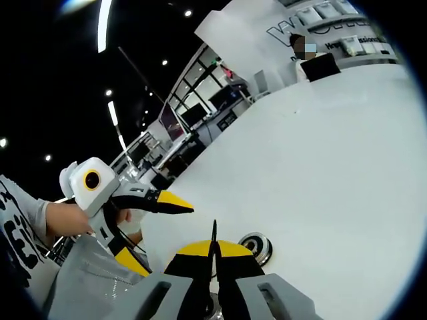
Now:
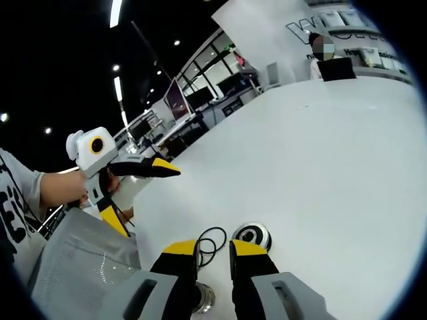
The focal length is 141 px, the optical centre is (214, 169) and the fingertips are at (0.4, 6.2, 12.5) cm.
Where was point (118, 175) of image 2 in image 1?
[124, 208]
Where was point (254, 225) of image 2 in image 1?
[254, 235]
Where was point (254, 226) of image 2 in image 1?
[255, 236]
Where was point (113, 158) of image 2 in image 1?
[114, 190]
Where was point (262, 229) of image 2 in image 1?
[262, 238]
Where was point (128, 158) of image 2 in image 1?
[131, 190]
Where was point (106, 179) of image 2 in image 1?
[112, 210]
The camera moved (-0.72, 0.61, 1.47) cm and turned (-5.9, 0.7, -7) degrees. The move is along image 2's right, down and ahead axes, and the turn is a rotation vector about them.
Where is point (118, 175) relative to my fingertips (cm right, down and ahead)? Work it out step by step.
In image 1: (124, 208)
Lens distortion: too large to triangulate
Depth: about 20.7 cm
Right of the camera: about -17.0 cm
Down from the camera: about 1.0 cm
From the fingertips = (right, down, depth) - fingertips = (-17.0, 1.0, 20.7) - (0.4, 6.2, 12.5) = (-17.4, -5.2, 8.2) cm
Between the fingers? no
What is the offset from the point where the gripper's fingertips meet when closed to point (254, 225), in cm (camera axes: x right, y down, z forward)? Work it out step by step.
In image 1: (254, 235)
Lens distortion: large, but it mostly cancels out here
With the camera's turn undone = (254, 235) rotated by (5.9, -0.7, 7) degrees = (243, 222)
Shift in x = 243 - 254 = -11 px
Pixels from centre = 243 - 214 = 29 px
Depth = (focal length * move right - pixels from centre * move ahead) / shift = (141 * (-0.72) - 29 * 1.47) / (-11) = (-101.52 - 42.63) / (-11) = -144.15 / (-11) = 13.1 cm
Right of the camera: about 4.0 cm
Down from the camera: about 5.7 cm
From the fingertips = (right, down, depth) - fingertips = (4.0, 5.7, 13.1) - (0.4, 6.2, 12.5) = (3.6, -0.5, 0.6) cm
Between the fingers? maybe
